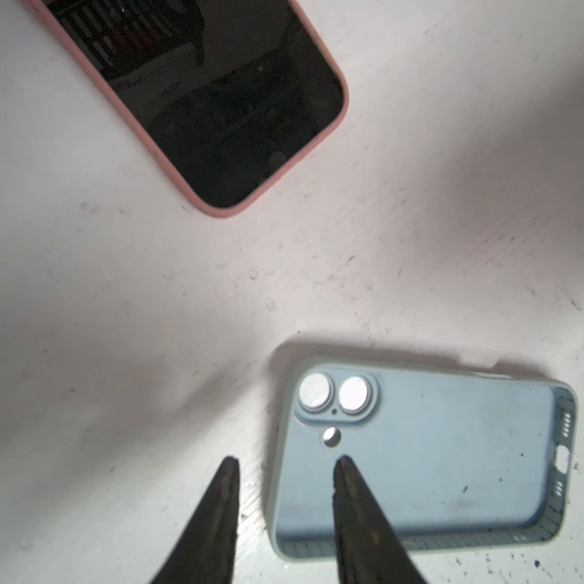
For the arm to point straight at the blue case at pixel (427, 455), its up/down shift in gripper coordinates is 1.7 inches down.
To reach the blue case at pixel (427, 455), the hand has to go right.
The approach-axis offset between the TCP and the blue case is 1.5 inches.
